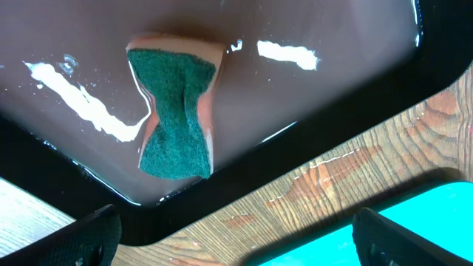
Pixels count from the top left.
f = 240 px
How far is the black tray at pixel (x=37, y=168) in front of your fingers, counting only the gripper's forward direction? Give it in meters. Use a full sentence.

The fingertips would draw even with the black tray at pixel (x=37, y=168) after a forward move of 0.060 meters.

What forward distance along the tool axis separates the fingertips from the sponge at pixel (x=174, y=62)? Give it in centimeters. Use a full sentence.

In the gripper's forward direction, the gap from the tips to the sponge at pixel (x=174, y=62) measures 5.5 centimeters.

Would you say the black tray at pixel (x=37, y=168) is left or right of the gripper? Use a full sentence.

The lateral correction needed for the black tray at pixel (x=37, y=168) is to the left.

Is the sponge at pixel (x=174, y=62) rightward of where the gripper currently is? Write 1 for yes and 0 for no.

0

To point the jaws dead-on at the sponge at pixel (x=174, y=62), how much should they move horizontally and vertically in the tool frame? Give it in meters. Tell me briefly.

It's 0.031 meters left and 0.051 meters up.

